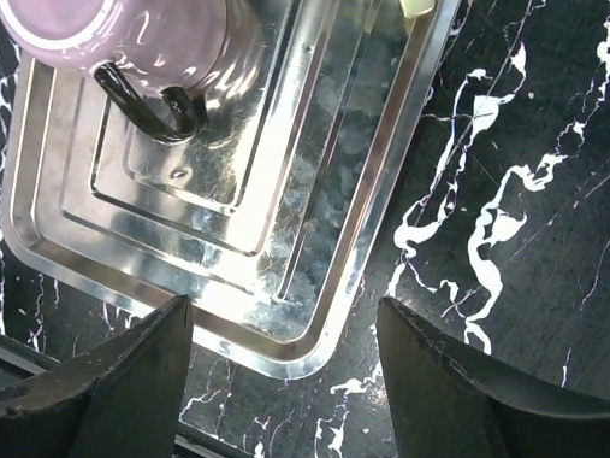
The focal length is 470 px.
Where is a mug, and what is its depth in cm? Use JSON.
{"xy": [132, 18], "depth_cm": 20.8}
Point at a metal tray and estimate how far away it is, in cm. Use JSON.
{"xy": [253, 219], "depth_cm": 29.2}
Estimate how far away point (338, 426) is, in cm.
30.0
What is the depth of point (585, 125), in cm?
23.4
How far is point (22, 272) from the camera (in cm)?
35.4
